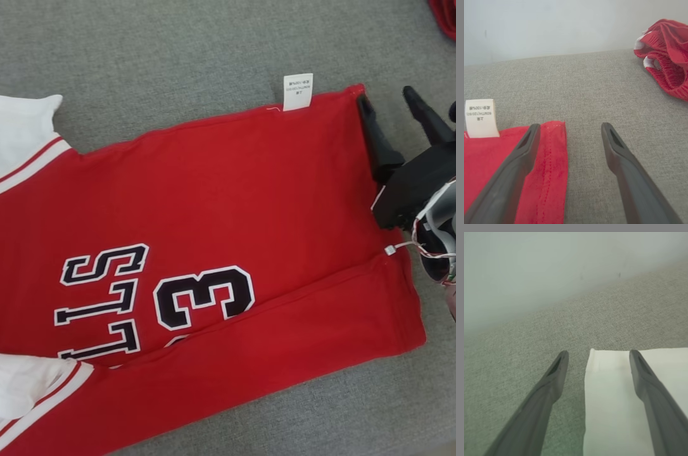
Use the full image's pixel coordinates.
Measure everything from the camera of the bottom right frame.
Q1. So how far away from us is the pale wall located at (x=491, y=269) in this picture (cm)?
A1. about 27.7 centimeters

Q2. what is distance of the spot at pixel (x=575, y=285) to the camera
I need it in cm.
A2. about 34.8 centimeters

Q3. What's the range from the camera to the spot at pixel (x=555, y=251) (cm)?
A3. about 28.7 centimeters

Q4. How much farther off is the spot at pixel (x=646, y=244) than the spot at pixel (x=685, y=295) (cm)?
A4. about 15.8 centimeters

